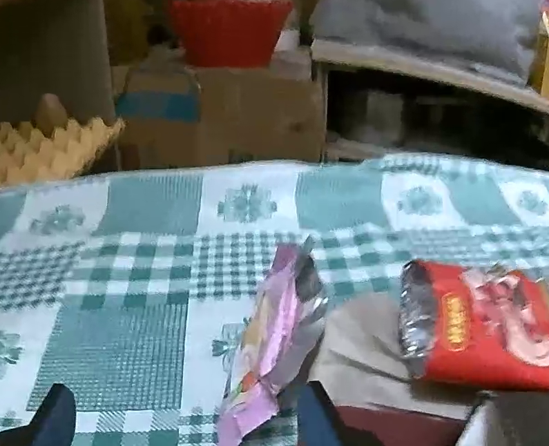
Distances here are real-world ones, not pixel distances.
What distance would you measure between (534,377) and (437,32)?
812 mm

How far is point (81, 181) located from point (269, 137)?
0.379 m

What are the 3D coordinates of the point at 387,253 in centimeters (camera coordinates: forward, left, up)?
(31.0, -8.4, -2.1)

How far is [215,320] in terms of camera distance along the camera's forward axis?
24.2 centimetres

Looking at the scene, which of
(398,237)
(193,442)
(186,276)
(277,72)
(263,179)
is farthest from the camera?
(277,72)

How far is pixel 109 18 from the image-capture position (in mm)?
701

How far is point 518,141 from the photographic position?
87.0 centimetres

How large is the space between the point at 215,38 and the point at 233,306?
58.4 centimetres

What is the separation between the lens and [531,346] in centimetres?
15.8

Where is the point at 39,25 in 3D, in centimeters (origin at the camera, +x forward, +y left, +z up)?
(61.2, 38.6, 36.8)

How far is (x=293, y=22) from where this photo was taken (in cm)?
92.3

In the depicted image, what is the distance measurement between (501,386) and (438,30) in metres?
0.816

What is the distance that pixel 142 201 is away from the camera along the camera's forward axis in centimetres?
34.7

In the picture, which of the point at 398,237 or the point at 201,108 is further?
the point at 201,108

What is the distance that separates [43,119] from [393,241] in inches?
23.43

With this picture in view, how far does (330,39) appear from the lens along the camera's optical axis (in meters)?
0.920

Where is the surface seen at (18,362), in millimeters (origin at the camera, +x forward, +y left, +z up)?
(196, 141, -76)

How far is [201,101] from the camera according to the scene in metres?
0.688

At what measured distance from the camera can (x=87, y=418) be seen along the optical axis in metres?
0.174

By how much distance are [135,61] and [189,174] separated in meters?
0.541

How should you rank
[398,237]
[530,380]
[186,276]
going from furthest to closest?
[398,237]
[186,276]
[530,380]

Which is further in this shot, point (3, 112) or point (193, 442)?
point (3, 112)

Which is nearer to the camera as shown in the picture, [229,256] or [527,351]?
[527,351]
